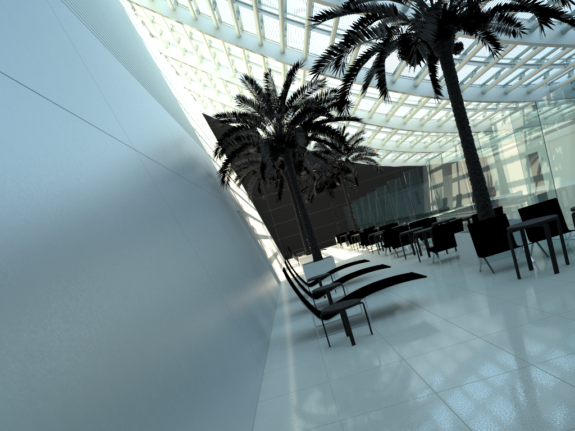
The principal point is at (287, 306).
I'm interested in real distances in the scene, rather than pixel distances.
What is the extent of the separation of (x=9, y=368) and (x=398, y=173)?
132 feet

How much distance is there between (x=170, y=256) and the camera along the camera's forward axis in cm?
504

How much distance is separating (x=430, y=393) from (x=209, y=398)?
5.98 ft

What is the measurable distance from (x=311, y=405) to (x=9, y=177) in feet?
10.2

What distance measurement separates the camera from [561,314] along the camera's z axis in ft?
16.6

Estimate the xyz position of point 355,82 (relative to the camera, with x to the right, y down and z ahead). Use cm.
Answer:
(288, -945, 2067)

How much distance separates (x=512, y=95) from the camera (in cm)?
2062

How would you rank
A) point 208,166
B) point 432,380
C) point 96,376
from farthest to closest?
1. point 208,166
2. point 432,380
3. point 96,376

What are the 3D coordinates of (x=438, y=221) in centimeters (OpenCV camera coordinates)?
(438, -245, 1415)

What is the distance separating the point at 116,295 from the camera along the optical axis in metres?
3.17

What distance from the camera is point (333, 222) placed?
39866 mm

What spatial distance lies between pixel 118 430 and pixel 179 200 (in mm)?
5540

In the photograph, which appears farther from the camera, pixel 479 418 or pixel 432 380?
pixel 432 380

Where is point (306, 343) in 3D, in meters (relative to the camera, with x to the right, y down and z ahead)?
(0.29, 0.55, 7.36)

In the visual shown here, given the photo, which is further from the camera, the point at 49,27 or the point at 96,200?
the point at 49,27

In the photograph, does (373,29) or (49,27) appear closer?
(49,27)

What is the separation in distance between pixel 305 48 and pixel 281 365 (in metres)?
16.7

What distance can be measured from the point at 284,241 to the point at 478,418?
37.3 m

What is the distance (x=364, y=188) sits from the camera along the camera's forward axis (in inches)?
1555

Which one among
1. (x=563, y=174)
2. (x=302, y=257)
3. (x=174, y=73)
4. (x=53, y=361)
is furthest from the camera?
(x=174, y=73)

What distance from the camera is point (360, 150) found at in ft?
95.4

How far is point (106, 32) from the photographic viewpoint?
9641 millimetres

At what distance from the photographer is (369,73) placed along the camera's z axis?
11157 mm
